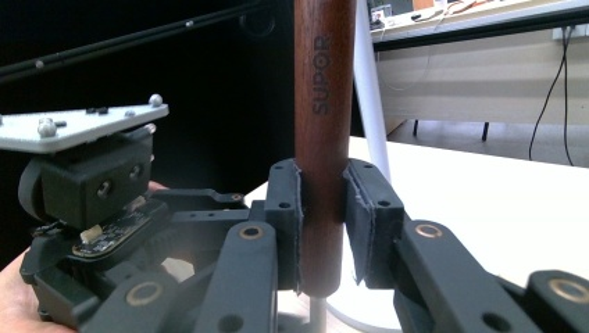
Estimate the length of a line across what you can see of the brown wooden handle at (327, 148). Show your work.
True size ≈ 1.6 cm
Edges: (295, 148), (347, 148)
Size in the image = 347 - 295 = 52 px
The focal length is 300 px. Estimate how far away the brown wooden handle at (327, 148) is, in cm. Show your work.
Depth = focal length * true size / size in the image = 300 * 1.6 / 52 = 9.2 cm
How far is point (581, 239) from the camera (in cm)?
31.4
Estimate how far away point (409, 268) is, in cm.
6.7
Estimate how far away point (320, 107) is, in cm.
8.8
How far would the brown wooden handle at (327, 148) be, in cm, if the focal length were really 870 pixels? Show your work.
Depth = focal length * true size / size in the image = 870 * 1.6 / 52 = 26.8 cm
